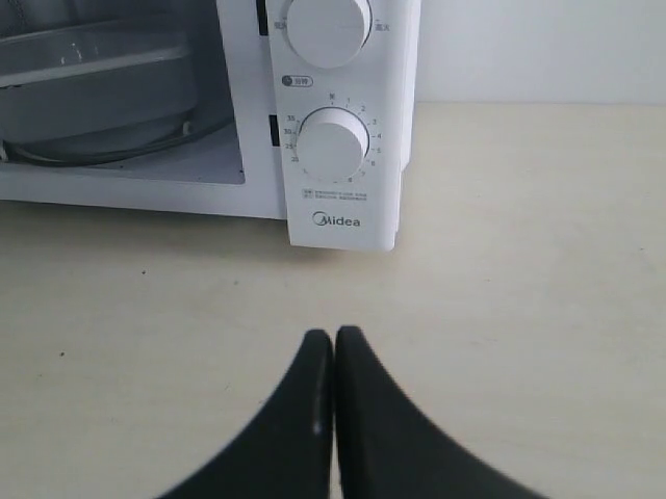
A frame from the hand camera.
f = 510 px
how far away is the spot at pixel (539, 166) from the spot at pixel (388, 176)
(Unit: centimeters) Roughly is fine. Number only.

24

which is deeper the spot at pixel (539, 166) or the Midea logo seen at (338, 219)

spot at pixel (539, 166)

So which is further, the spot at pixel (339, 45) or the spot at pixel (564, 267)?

spot at pixel (564, 267)

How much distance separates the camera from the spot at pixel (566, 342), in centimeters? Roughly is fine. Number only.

33

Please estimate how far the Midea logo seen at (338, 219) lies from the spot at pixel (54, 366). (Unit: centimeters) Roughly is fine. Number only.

21

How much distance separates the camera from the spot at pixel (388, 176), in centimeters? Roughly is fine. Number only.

34

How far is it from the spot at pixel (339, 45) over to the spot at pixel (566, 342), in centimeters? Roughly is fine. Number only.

23

